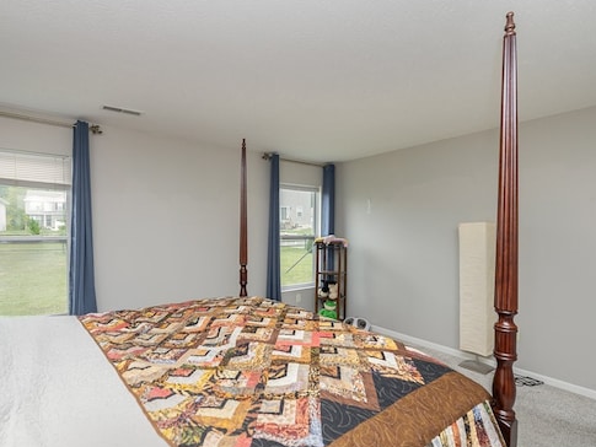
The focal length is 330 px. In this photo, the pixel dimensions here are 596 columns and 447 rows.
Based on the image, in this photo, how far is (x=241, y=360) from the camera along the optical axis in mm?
1357

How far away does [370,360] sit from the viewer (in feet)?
4.56

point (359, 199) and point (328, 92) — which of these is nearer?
point (328, 92)

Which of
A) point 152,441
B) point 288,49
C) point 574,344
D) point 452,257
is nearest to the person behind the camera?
point 152,441

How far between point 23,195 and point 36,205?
13 cm

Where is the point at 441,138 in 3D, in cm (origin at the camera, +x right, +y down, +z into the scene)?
(162, -97, 390)

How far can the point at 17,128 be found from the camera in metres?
2.78

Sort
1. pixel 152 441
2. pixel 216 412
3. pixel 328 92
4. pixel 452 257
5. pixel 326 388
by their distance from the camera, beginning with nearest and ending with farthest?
pixel 152 441 → pixel 216 412 → pixel 326 388 → pixel 328 92 → pixel 452 257

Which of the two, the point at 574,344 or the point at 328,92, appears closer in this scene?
the point at 328,92

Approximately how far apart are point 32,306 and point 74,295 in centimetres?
40

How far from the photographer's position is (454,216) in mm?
3883

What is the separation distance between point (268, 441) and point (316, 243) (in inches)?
155

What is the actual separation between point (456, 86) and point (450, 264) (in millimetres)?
2097

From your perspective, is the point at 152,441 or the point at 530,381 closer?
the point at 152,441

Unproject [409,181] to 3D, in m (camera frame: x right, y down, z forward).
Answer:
(1.41, -0.53, 4.31)

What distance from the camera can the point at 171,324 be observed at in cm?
182

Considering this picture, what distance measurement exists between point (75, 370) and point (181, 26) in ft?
5.52

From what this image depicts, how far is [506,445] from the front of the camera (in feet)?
4.14

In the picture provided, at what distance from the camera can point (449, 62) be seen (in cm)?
215

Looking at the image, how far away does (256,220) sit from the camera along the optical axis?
4417 millimetres

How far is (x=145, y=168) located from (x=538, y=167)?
3.95m

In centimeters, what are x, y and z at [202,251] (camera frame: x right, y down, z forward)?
(-118, 34, 391)

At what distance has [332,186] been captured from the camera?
16.9ft
